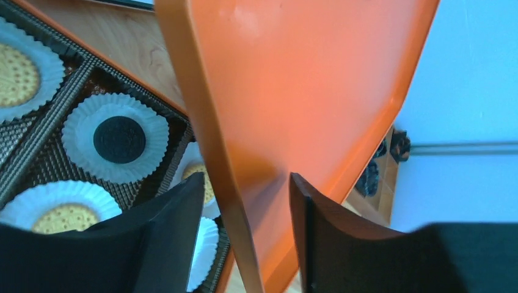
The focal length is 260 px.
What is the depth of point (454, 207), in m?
0.611
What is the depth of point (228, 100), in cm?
10.6
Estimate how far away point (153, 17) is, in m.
0.296
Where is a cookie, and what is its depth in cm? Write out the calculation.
Pixel: (18, 70)
Edges: (20, 52), (20, 104)
Size in the image = 104 - 52 = 52 px
True size ≈ 4.1 cm
Depth = focal length * true size / size in the image = 260 * 4.1 / 52 = 20.5 cm
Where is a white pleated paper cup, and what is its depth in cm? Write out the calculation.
Pixel: (101, 107)
Edges: (92, 174), (138, 101)
Size in the image = sqrt((138 - 92)^2 + (174 - 101)^2) = 86 px
True size ≈ 7.9 cm
Depth = focal length * true size / size in the image = 260 * 7.9 / 86 = 23.9 cm
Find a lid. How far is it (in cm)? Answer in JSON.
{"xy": [295, 67], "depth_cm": 13.9}
